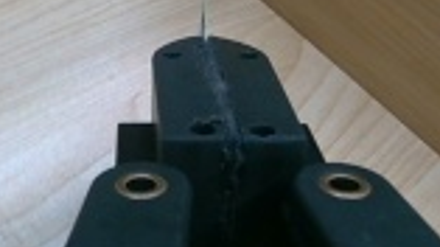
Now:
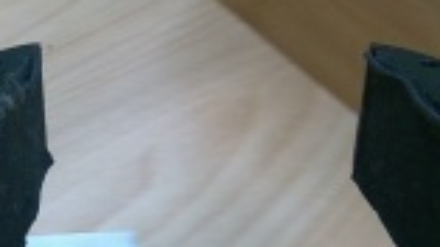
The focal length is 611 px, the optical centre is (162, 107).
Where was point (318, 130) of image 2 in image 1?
[306, 83]
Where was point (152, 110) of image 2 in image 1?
[138, 57]
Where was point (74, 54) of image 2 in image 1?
out of view
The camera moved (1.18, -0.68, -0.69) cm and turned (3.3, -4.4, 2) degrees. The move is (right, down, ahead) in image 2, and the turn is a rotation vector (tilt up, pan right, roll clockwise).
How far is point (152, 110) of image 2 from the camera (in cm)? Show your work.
In image 1: (138, 57)
Lens distortion: small
Without the rotation = (138, 57) rotated by (-3.3, 4.4, -2) degrees = (184, 92)
Shift in x = 184 - 152 = 32 px
Pixels from centre = 184 - 162 = 22 px
Depth = (focal length × move right - pixels from centre × move ahead) / shift = (611 × 1.18 - 22 × (-0.69)) / 32 = (720.98 - (-15.18)) / 32 = 736.16 / 32 = 23.0 cm
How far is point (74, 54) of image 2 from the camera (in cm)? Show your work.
In image 1: out of view, so can't triangulate
Depth by eye ≈ 25.5 cm
